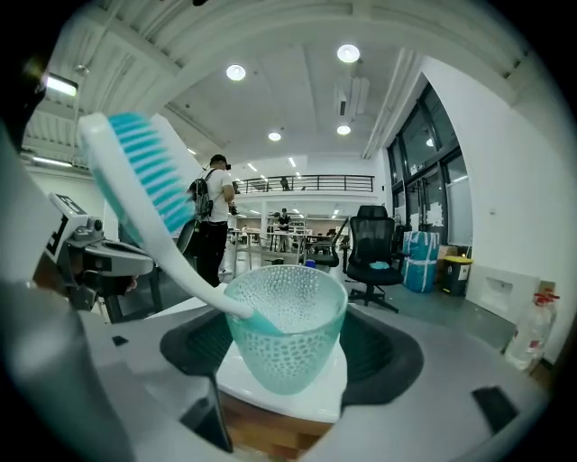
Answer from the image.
Any idea how far the spot at pixel (186, 170) is from the spot at pixel (227, 152) (feet)? No need to be exact. Format: JSON
=> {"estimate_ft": 14}
Is the spot at pixel (382, 179) less than 35 feet out from the lens? Format: JSON
=> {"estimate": true}
Given the spot at pixel (281, 145) and the spot at pixel (397, 219), return the one farther from the camera. Format: JSON
=> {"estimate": "spot at pixel (281, 145)"}
Quick check: how far is the spot at pixel (369, 134) from the spot at pixel (382, 179) (feet)? No need to be exact. Format: JSON
=> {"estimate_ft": 6}
nearer the camera? the spot at pixel (406, 219) or the spot at pixel (369, 134)
Format: JSON
=> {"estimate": "spot at pixel (406, 219)"}
